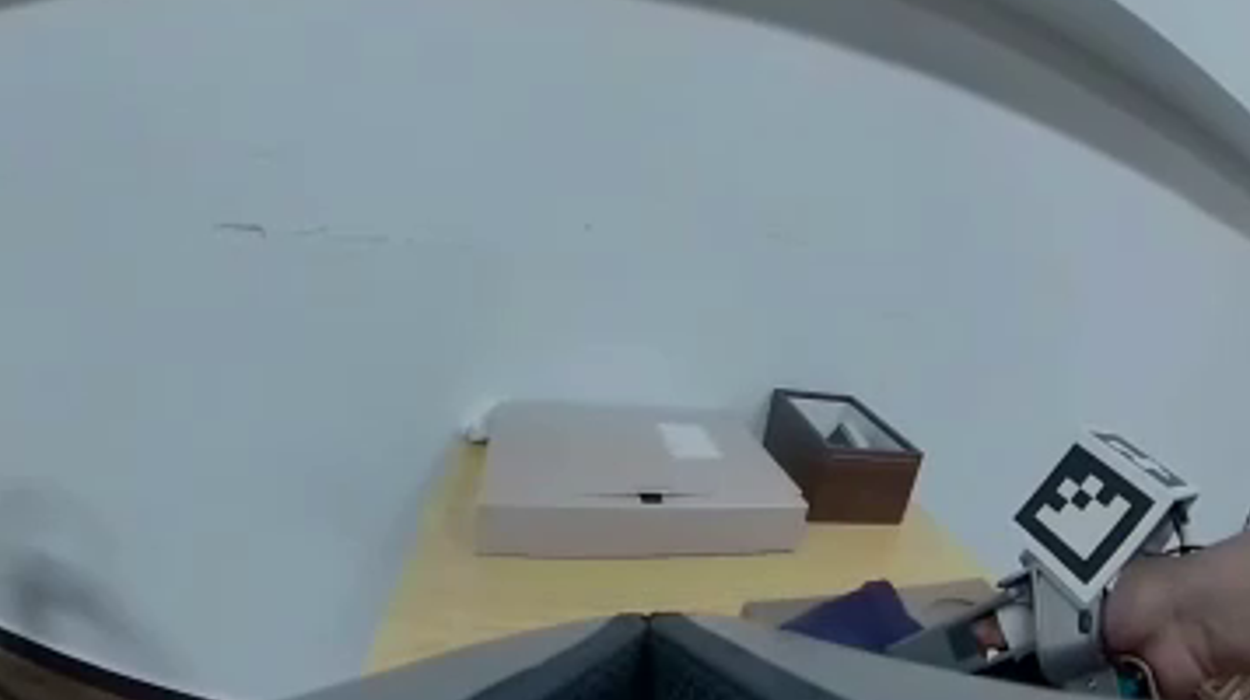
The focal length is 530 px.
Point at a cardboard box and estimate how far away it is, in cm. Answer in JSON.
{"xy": [582, 477], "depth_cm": 50.8}
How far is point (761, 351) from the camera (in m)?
0.73
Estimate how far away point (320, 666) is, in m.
0.78
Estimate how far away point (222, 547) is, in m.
0.69
